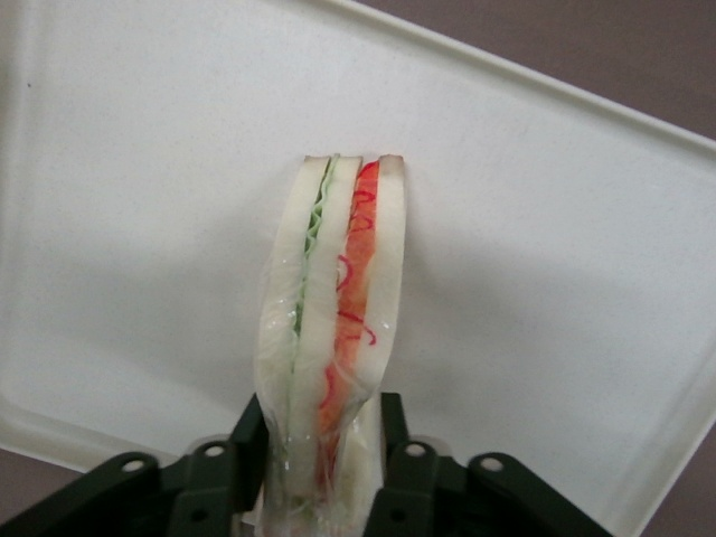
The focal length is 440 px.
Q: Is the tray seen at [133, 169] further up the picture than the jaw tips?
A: Yes.
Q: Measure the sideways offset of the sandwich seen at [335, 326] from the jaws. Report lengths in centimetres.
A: Right 0.4 cm.
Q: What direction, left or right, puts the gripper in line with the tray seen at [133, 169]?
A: Left.
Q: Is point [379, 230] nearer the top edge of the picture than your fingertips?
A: Yes.
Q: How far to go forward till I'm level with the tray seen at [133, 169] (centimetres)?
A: 5.9 cm.
